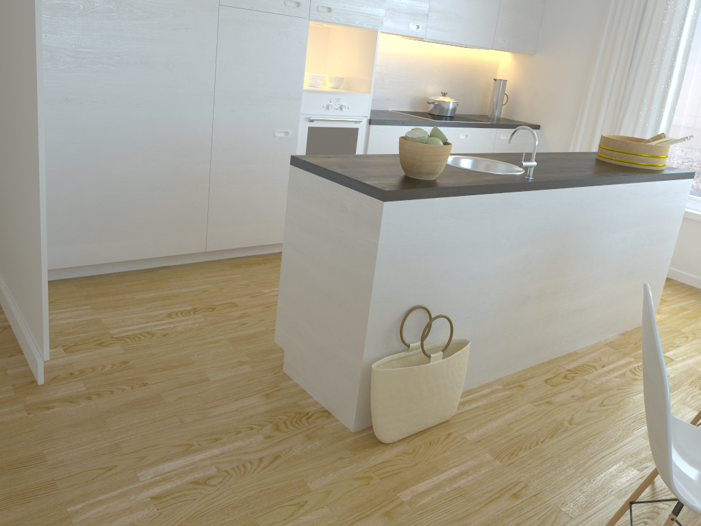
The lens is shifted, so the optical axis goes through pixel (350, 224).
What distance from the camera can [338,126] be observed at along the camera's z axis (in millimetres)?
4125

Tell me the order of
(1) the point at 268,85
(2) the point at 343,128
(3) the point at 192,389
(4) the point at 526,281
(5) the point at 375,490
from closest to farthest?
(5) the point at 375,490
(3) the point at 192,389
(4) the point at 526,281
(1) the point at 268,85
(2) the point at 343,128

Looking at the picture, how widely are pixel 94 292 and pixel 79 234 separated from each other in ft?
1.06

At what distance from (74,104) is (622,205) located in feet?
9.29

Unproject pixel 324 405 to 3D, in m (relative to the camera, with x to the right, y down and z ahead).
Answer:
(-0.10, 0.73, 2.45)

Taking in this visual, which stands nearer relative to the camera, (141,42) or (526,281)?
(526,281)

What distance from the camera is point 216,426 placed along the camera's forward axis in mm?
2249

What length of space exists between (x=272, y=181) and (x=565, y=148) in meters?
2.80

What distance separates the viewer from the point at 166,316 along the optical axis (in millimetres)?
3066

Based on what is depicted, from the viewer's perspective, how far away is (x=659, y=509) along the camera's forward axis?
209 centimetres

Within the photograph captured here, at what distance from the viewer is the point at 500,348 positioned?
9.11 ft

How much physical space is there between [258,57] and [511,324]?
2.10m

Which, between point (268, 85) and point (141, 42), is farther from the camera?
point (268, 85)

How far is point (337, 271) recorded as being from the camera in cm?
230

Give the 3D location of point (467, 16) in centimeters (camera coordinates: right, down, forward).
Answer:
(93, -166, 482)

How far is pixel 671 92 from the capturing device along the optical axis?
4511 millimetres

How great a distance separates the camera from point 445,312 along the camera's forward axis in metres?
2.45

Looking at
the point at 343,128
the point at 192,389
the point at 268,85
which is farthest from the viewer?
the point at 343,128

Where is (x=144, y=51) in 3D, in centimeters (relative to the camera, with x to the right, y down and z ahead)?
(-108, -91, 319)

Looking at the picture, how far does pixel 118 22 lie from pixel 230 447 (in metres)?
2.17

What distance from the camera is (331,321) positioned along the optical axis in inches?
92.9

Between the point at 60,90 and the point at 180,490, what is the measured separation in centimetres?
206
